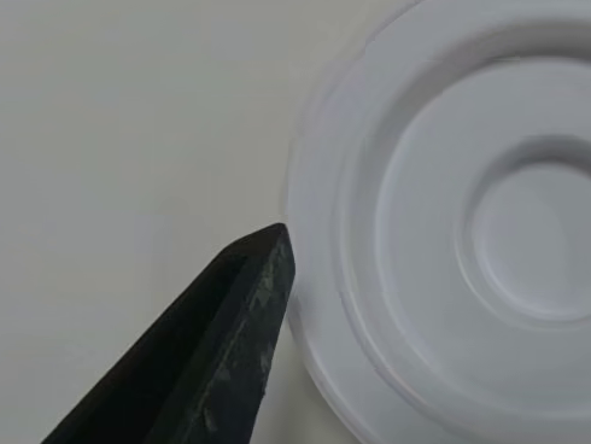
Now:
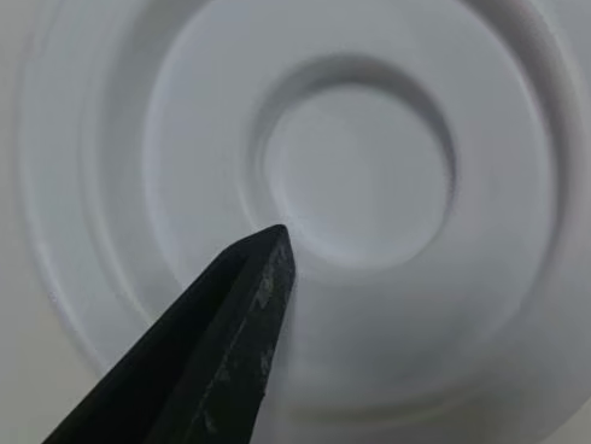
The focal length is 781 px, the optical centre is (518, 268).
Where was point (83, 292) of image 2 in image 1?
[323, 333]
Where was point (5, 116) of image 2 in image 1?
[227, 191]
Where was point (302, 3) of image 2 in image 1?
[518, 94]
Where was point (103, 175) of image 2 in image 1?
[345, 235]
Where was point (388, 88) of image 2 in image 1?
[583, 165]
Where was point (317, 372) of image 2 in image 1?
[520, 407]
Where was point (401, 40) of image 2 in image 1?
out of view
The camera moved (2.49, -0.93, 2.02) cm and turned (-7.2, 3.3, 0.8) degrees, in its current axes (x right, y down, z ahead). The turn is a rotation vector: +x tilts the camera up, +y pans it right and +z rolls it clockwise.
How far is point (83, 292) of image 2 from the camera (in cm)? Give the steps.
In image 1: (323, 333)
Lens distortion: small
Corrected for the turn = (323, 333) rotated by (7.2, -3.3, -0.8) degrees = (275, 238)
Shift in x = 275 - 83 = 192 px
Pixels from centre = 275 - 518 = -243 px
Depth = (focal length * move right - pixels from centre * move ahead) / shift = (781 * 2.49 - (-243) * 2.02) / 192 = (1944.69 - (-490.86)) / 192 = 2435.55 / 192 = 12.7 cm
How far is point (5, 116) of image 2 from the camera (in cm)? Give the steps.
In image 1: (227, 191)
Lens distortion: too large to triangulate
Estimated depth ~ 16.0 cm
